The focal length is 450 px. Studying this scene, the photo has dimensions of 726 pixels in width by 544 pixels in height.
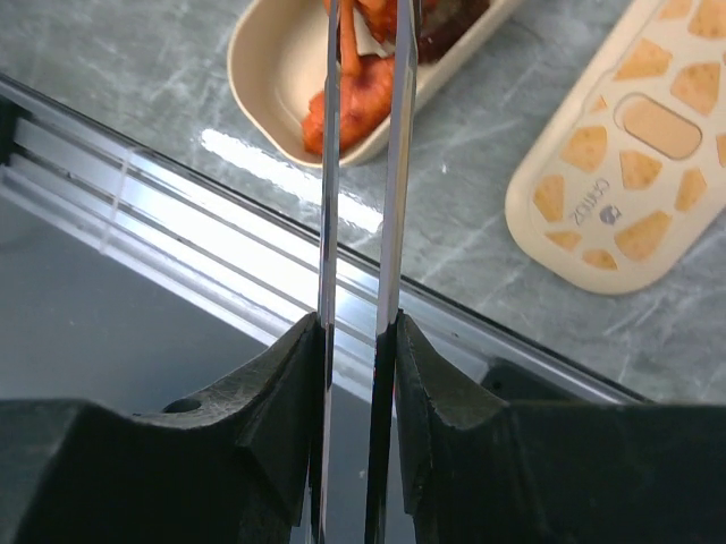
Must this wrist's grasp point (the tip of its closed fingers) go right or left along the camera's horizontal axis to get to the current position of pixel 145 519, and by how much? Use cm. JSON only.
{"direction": "left", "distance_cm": 1.6}

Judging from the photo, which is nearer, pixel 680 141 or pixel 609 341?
pixel 680 141

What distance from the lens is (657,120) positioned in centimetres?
23.6

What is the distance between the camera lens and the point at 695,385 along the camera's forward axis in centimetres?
26.8

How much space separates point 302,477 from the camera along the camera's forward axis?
0.105 metres

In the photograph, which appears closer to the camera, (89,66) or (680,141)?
(680,141)

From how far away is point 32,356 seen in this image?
407mm

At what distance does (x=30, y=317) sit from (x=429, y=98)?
394 mm

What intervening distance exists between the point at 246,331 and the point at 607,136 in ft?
0.895

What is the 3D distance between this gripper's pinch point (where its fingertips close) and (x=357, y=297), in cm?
16.2

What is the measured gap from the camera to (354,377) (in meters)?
0.324

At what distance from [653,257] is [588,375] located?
8.5 centimetres

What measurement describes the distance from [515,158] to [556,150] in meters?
0.024

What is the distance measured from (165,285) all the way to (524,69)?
0.297 meters

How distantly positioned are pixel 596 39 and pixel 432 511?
26.7 centimetres

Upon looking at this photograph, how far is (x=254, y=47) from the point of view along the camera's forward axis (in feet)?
0.864

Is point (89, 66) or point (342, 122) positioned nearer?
point (342, 122)

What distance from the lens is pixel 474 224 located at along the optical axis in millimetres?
282

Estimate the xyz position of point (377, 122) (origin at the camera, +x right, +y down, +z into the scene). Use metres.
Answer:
(0.003, -0.087, 0.266)

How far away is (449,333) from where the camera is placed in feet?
0.988

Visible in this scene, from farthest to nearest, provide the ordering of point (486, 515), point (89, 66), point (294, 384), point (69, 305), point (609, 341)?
point (69, 305) → point (89, 66) → point (609, 341) → point (294, 384) → point (486, 515)

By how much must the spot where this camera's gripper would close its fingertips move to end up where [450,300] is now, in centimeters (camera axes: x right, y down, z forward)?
(5.8, 0.2, 14.7)

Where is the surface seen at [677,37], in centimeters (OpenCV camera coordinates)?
(15.7, -11.9, 22.6)

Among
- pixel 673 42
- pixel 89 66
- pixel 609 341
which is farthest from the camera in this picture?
pixel 89 66

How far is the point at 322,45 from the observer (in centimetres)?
27.5

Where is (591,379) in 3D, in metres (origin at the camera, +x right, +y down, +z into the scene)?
(0.141, 0.070, 0.284)

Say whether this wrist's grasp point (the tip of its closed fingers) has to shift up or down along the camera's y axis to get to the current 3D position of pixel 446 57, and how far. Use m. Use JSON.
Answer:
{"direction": "up", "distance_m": 0.132}
